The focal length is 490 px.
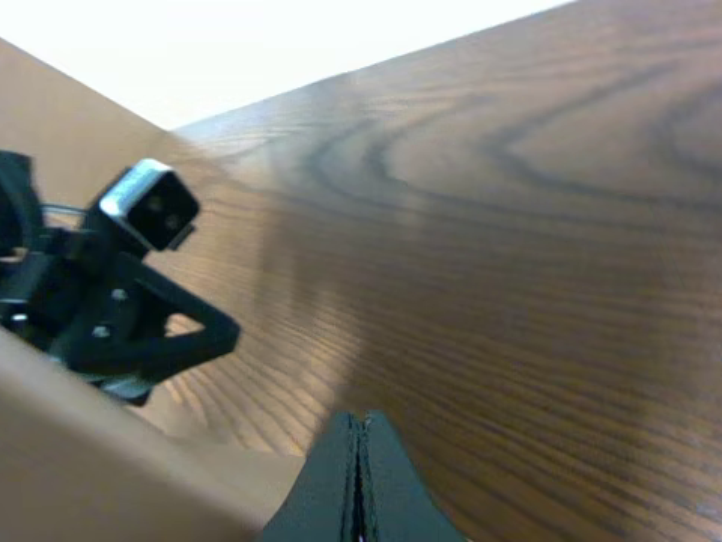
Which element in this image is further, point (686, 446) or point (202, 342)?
point (202, 342)

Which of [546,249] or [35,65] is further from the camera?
[35,65]

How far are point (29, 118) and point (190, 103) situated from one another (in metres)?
0.24

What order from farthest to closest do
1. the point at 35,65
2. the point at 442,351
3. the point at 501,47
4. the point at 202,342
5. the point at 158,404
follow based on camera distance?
the point at 35,65 > the point at 158,404 > the point at 501,47 > the point at 442,351 > the point at 202,342

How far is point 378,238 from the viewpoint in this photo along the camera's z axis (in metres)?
0.34

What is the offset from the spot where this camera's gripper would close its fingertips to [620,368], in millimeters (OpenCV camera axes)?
(110, 6, 109)

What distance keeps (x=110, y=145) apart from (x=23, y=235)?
0.56 meters

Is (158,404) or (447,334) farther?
(158,404)

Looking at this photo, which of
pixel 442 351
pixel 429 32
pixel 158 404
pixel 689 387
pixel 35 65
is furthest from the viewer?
pixel 35 65

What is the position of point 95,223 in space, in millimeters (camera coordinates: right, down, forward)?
(-150, -27, 273)

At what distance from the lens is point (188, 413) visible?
442 mm

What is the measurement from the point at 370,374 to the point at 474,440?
82 millimetres

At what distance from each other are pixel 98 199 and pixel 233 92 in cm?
37.6

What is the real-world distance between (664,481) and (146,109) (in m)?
0.81

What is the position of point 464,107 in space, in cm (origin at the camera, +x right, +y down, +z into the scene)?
(6.9, -10.9, 32.6)

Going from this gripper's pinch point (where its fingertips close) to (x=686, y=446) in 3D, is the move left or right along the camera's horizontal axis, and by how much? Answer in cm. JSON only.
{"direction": "right", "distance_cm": 12.1}

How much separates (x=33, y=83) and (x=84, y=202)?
18.1 centimetres

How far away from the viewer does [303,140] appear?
470 millimetres

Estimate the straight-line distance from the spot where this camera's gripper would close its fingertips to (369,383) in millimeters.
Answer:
208

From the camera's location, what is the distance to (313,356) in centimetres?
34.6

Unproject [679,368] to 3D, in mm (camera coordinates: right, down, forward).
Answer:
(123, 38, 189)

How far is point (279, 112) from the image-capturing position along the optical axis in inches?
20.99

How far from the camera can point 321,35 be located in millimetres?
445

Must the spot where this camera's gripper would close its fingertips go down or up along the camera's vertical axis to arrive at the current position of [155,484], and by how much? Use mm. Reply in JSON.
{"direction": "down", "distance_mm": 37}

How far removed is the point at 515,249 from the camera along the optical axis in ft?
0.85

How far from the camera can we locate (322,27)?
436 millimetres

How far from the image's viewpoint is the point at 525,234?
259 millimetres
